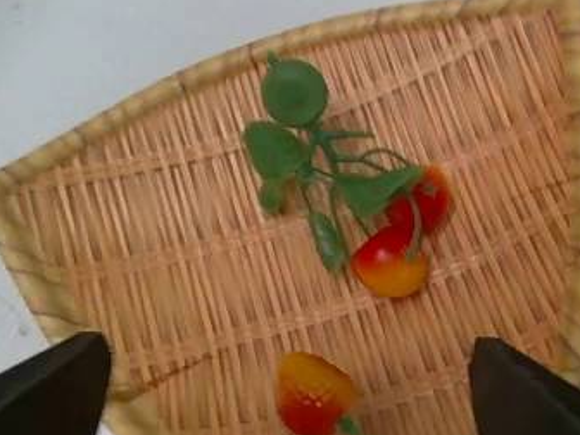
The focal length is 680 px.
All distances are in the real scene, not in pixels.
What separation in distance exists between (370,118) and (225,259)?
7.9 centimetres

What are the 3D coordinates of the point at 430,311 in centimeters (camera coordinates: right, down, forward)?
(5.0, 3.3, 23.7)

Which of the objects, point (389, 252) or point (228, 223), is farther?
point (228, 223)

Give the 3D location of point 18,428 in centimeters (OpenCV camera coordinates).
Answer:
(-4.3, 3.3, 10.5)

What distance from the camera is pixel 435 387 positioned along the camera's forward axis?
22.1cm

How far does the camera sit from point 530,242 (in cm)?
23.1

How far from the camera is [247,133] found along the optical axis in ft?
0.88

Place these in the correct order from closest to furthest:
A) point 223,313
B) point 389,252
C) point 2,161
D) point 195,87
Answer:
point 389,252
point 223,313
point 195,87
point 2,161

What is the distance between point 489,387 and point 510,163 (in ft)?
0.44

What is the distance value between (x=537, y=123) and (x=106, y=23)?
0.663 feet

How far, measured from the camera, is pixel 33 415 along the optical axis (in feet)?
0.36

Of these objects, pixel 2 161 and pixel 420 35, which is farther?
pixel 2 161

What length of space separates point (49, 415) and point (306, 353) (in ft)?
0.44

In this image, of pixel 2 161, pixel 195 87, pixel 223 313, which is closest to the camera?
pixel 223 313

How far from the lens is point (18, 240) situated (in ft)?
0.81

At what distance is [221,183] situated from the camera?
27.1 cm

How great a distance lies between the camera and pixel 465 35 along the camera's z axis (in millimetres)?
259

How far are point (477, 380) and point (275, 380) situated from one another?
0.11 meters

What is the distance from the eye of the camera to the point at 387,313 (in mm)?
242

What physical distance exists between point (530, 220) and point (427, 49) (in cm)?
7.8

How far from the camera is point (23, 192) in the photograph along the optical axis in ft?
0.84

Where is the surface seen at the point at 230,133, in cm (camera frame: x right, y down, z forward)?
(-2.4, -3.3, 27.7)
